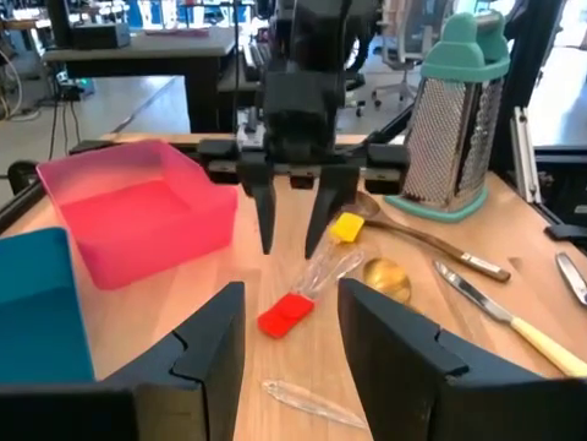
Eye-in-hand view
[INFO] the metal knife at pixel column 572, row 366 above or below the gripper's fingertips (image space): below
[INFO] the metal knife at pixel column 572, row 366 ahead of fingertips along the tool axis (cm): 16
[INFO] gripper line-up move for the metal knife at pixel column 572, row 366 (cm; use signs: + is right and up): (24, -16)
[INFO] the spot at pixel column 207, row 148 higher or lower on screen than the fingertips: higher
